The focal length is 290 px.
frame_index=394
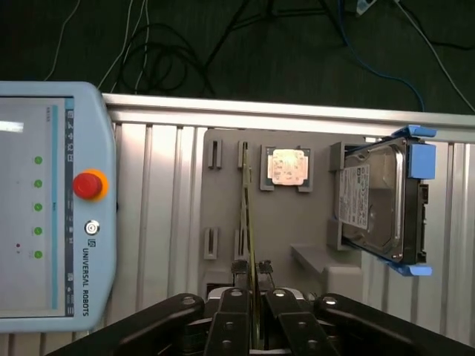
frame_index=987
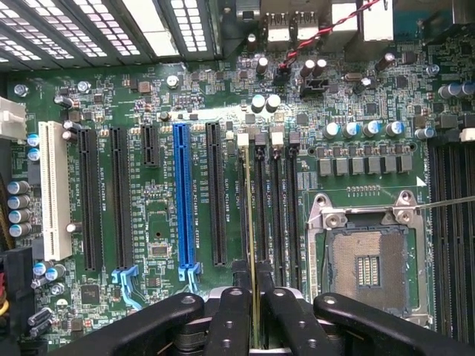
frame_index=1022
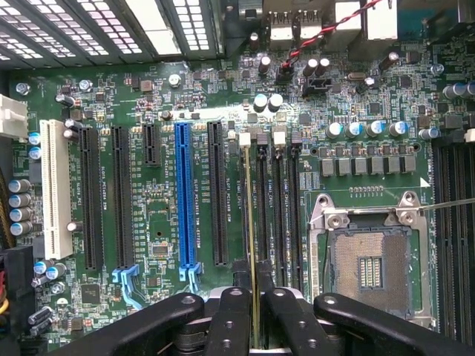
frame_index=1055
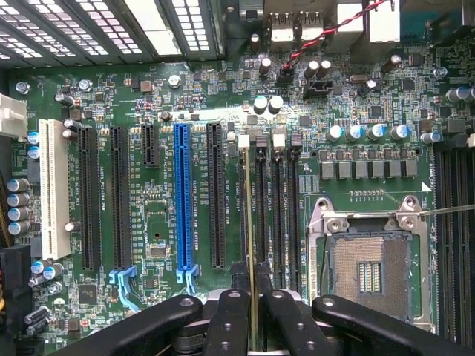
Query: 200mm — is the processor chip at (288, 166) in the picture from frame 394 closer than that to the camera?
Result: no
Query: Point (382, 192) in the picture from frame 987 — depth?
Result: about 190mm
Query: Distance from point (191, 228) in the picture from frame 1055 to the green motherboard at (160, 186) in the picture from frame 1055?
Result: about 34mm
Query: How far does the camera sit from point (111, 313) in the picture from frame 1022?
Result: about 191mm
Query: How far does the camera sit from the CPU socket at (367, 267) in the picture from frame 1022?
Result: about 187mm
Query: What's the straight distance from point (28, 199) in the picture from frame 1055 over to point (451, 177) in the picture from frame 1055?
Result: about 274mm
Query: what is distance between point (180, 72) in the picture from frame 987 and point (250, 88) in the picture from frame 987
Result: about 47mm
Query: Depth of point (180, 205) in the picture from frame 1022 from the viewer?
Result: about 182mm
